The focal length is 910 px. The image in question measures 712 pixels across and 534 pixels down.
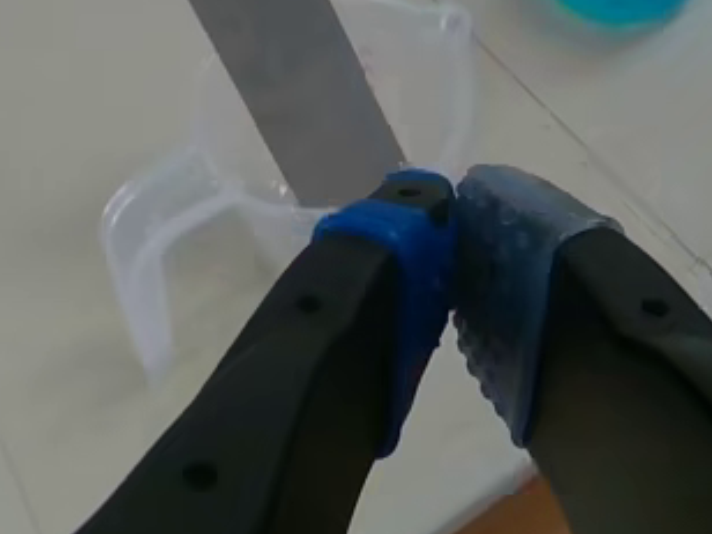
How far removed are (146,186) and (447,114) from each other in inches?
4.02

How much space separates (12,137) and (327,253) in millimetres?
335

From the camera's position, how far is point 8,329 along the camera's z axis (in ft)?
1.16

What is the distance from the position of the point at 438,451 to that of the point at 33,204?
19.6cm

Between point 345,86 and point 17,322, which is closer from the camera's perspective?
point 345,86

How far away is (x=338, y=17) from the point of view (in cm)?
32.0

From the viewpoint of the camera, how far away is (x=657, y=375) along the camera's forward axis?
0.08 meters

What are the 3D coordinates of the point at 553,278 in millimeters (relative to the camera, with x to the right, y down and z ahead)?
(23, 1, 105)

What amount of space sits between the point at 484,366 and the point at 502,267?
1.7cm

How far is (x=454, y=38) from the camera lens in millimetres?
298

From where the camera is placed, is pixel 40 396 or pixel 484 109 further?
pixel 484 109

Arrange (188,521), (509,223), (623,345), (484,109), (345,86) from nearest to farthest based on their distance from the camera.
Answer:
1. (188,521)
2. (623,345)
3. (509,223)
4. (345,86)
5. (484,109)

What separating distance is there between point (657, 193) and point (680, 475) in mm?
298

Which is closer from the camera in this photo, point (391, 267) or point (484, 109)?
point (391, 267)

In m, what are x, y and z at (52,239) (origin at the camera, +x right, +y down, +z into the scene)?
(-0.124, -0.012, 0.373)

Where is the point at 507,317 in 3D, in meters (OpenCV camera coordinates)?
(0.019, 0.006, 0.116)

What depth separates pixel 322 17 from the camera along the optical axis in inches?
12.34

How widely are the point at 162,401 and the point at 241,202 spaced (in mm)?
98

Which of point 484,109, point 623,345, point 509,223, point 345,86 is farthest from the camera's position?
point 484,109

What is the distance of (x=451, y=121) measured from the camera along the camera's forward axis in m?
0.30

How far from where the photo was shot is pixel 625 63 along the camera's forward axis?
1.285ft

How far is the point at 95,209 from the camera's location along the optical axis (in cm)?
37.9

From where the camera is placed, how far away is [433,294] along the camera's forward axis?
12.3 centimetres
